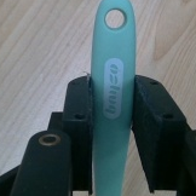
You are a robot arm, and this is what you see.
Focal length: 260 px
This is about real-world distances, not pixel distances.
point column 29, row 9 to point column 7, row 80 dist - 6.2 cm
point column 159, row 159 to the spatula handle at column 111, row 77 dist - 3.2 cm
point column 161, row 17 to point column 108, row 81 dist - 13.9 cm
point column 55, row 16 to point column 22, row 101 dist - 7.3 cm
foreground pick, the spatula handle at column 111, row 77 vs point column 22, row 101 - The spatula handle at column 111, row 77
